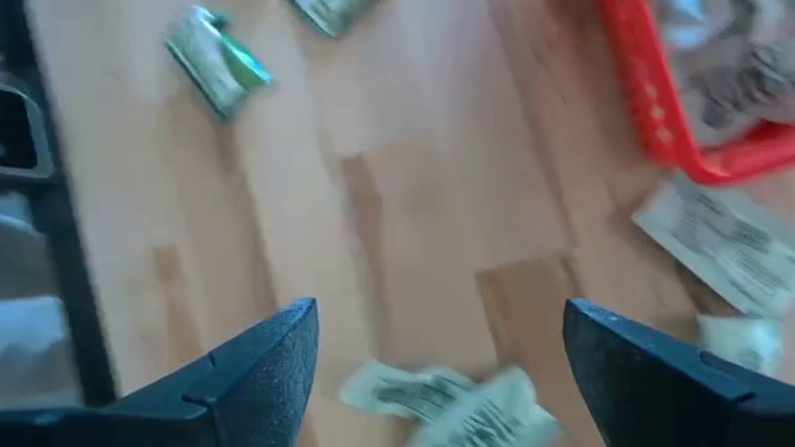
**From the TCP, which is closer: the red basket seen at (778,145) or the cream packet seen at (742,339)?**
The red basket.

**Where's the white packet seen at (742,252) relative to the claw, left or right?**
Right.

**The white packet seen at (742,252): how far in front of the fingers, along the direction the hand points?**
52 mm.

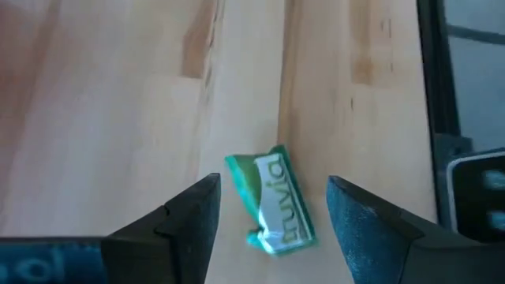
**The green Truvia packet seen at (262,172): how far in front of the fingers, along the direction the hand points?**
16 mm.

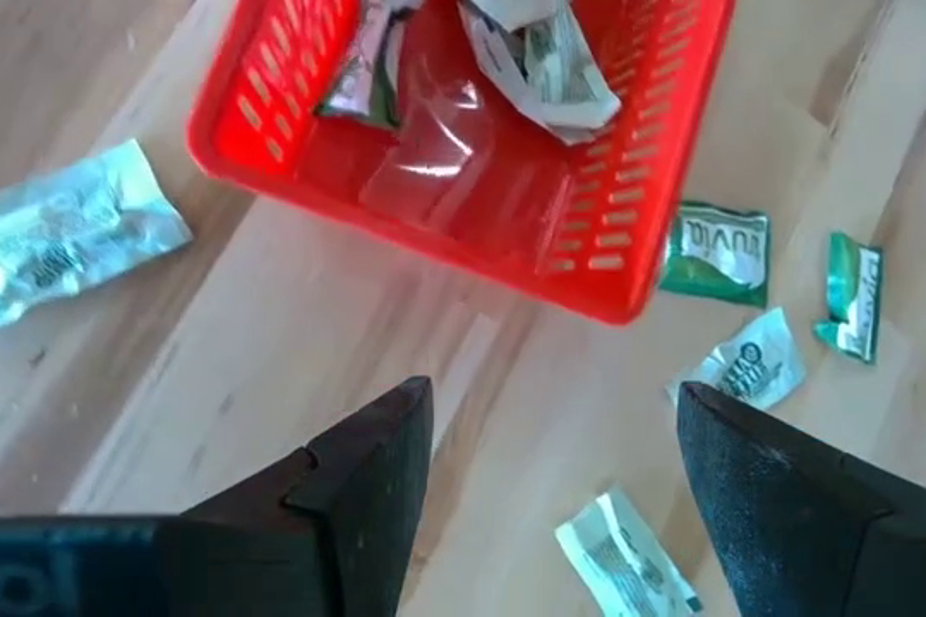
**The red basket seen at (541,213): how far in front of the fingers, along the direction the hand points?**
101 mm.

